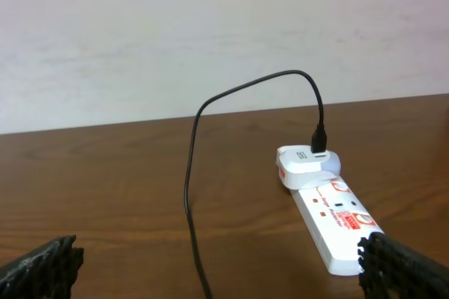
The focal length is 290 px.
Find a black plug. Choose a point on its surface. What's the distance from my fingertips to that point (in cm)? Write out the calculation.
Where the fingertips would meet: at (212, 263), depth ≈ 9.5 cm
Black plug: at (319, 135), depth ≈ 33.6 cm
Forward = object depth − fingertip depth = 33.6 − 9.5 = 24.1 cm
Right of the fingertips ≈ 12.4 cm
Down from the fingertips ≈ -6.0 cm
Distance = √(forward² + right² + down²) = √(24.1² + 12.4² + (-6.0)²) = 27.8 cm
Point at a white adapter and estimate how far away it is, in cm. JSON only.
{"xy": [338, 220], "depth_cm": 28.6}
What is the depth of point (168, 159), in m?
0.48
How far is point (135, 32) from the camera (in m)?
0.53
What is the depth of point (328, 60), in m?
0.58
